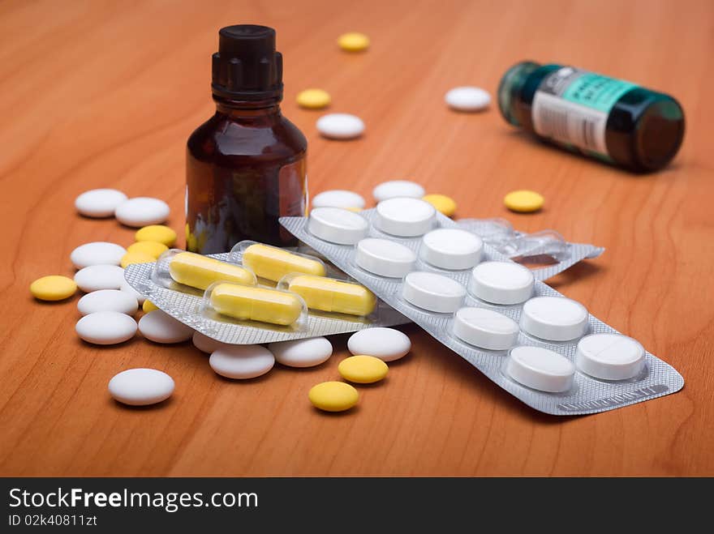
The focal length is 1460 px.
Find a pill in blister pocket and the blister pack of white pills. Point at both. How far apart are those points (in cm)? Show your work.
Pill in blister pocket: pixel (331, 294), depth ≈ 33.5 cm
Blister pack of white pills: pixel (488, 308), depth ≈ 33.9 cm
Offset across the image ≈ 3.7 cm
Depth offset = 33.9 − 33.5 = 0.4 cm
Total distance = √(offset across the image² + depth offset²) = √(3.7² + 0.4²) = 3.7 cm
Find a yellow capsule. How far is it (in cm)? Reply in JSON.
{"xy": [255, 304], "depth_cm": 32.5}
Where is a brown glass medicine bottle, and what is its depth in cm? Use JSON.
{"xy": [244, 151], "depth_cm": 34.5}
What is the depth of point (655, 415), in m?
0.316
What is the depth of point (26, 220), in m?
0.393
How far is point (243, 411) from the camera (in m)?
0.314
